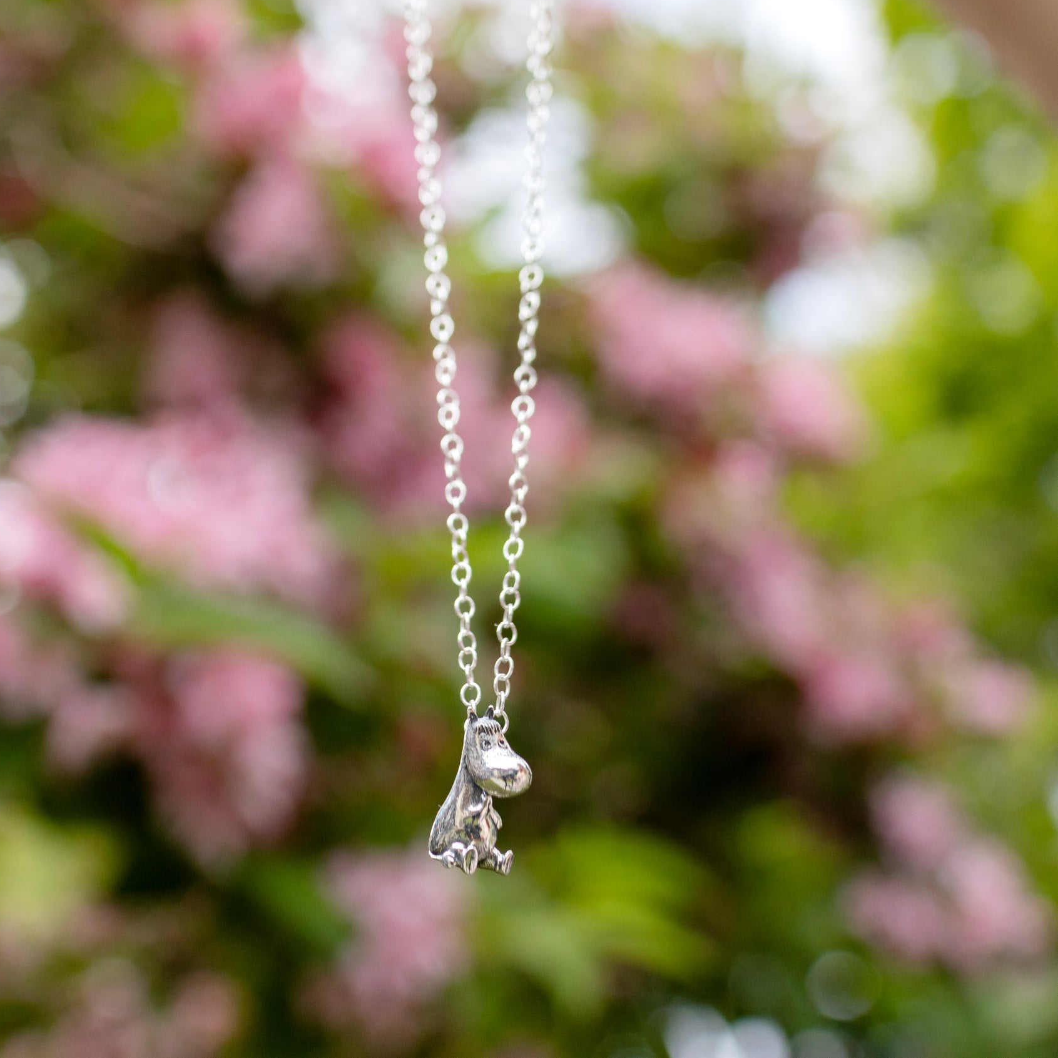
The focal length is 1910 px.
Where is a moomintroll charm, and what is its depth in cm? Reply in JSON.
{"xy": [475, 799], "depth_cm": 18.7}
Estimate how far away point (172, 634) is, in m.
0.219
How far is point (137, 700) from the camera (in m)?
0.230
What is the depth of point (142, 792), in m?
0.235
